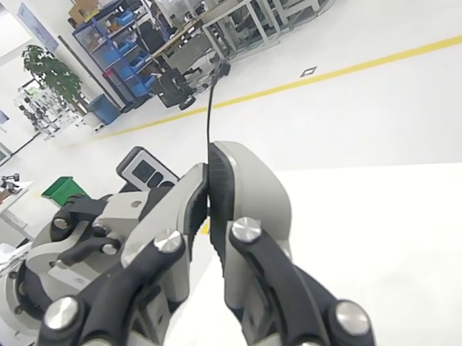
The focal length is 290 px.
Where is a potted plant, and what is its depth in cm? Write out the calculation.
Pixel: (50, 72)
Edge pixels: (23, 51), (82, 97)
Apparent size = √((82 − 23)² + (97 − 51)²) = 75 px
Physical size ≈ 122.7 cm
Depth = focal length × physical size ÷ apparent size = 290 × 122.7 ÷ 75 = 474.4 cm
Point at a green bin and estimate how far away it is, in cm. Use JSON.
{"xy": [65, 186], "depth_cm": 238.6}
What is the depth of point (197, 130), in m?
2.888
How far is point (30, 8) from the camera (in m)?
4.271
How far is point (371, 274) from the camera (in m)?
0.359
